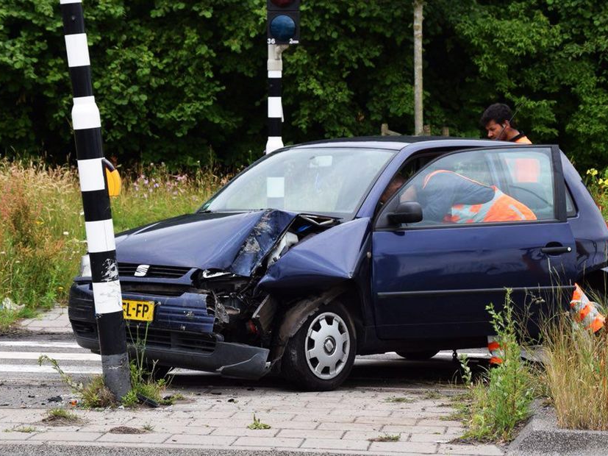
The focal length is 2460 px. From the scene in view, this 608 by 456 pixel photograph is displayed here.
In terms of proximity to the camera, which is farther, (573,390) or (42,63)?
(42,63)

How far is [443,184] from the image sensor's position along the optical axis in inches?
653

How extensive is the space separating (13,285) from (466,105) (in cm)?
4416

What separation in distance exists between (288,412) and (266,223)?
231cm

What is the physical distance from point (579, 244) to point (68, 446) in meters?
6.29

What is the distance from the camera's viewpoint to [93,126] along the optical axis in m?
13.7

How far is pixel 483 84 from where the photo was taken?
219 feet

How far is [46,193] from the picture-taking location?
1126 inches

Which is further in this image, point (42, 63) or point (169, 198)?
point (42, 63)

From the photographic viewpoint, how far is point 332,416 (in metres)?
13.1

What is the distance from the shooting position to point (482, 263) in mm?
15986

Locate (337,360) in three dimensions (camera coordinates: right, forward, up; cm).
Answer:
(21, 1549, -83)

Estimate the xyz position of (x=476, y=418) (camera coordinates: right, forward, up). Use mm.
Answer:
(842, 12029, -930)

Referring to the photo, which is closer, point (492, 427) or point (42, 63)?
point (492, 427)

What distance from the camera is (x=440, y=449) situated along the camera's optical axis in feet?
37.0

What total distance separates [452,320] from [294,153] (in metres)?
2.42

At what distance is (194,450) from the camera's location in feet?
36.5

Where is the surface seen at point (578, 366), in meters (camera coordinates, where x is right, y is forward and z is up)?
(1.37, 12.26, -0.69)

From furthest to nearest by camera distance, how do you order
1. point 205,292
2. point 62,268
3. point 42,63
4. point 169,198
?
point 42,63
point 169,198
point 62,268
point 205,292

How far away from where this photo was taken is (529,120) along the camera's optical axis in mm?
65301

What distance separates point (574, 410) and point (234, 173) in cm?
4997

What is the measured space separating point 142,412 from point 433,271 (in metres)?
3.12

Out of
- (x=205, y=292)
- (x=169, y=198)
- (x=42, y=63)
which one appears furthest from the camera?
(x=42, y=63)
